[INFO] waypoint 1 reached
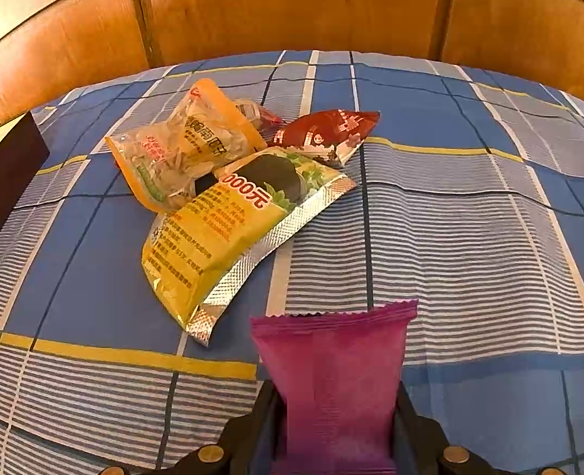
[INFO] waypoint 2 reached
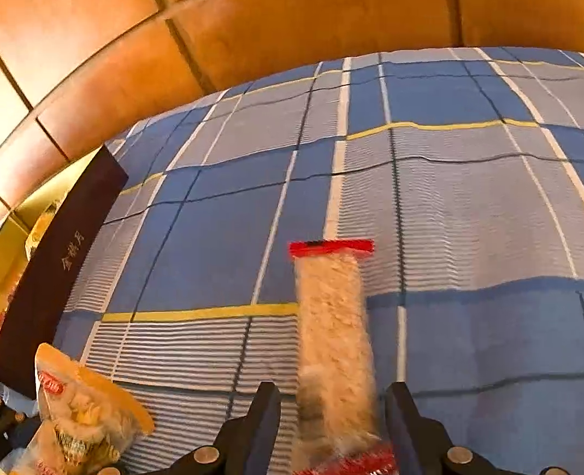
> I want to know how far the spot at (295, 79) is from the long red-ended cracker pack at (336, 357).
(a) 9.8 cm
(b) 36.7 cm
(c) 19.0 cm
(b)
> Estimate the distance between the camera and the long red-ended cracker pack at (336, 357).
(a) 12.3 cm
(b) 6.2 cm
(a)
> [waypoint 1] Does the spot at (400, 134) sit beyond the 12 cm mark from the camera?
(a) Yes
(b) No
(a)
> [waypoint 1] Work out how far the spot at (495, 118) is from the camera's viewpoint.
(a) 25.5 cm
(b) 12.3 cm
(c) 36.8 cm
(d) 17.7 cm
(a)
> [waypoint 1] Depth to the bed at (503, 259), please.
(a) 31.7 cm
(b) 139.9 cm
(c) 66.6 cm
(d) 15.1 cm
(d)
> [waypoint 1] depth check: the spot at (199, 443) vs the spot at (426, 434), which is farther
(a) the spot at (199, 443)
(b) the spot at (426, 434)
(a)
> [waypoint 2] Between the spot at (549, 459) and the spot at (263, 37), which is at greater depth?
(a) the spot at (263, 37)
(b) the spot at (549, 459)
(a)
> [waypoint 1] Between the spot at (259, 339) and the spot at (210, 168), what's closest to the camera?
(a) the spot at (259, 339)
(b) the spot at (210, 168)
(a)
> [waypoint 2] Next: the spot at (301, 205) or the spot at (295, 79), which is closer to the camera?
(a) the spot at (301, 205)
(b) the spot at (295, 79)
(a)
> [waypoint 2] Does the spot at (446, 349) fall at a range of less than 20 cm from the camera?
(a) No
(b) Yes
(b)
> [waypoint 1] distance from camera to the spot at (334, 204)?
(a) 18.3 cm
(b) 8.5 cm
(a)
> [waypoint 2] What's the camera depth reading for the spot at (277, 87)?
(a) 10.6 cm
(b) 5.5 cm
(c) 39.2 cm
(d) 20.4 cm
(c)
